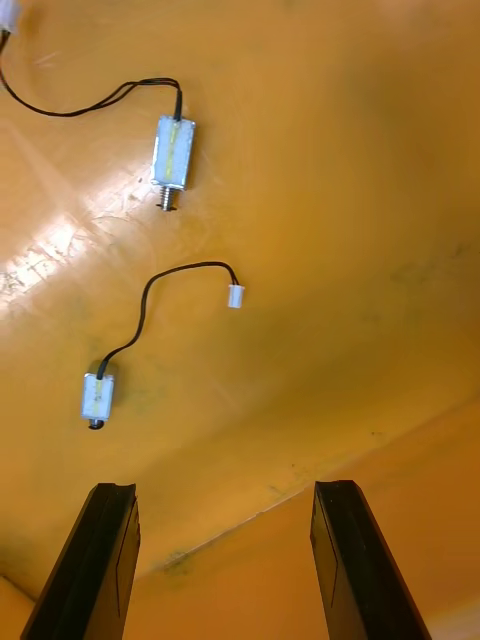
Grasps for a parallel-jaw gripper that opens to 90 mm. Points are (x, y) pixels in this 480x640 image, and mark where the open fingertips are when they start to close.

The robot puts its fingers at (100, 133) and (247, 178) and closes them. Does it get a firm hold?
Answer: Yes

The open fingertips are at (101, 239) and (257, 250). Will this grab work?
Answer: No

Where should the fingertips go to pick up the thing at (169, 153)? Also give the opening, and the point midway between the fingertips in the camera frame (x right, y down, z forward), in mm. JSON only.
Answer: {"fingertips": [[124, 142], [225, 163]], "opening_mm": 34, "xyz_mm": [-18, -52, 130]}

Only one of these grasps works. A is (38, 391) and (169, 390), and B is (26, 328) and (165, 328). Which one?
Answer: A

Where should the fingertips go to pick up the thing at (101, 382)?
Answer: [[60, 382], [142, 401]]

